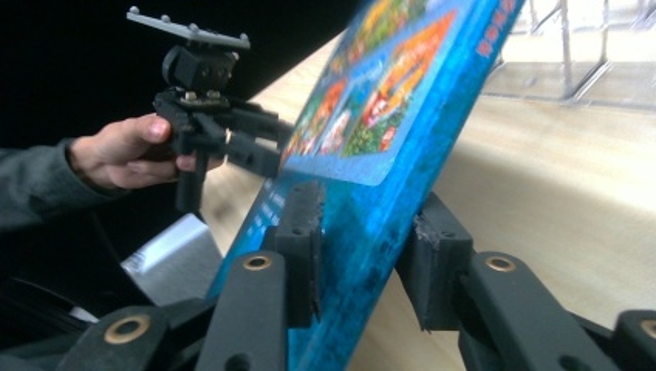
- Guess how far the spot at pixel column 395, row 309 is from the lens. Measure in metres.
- Approx. 0.194 m.
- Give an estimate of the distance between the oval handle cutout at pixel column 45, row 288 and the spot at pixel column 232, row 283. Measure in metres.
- No oval handle cutout in this image.
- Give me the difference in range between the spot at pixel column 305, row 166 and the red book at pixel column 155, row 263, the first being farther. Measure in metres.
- Not found.
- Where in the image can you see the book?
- column 387, row 155
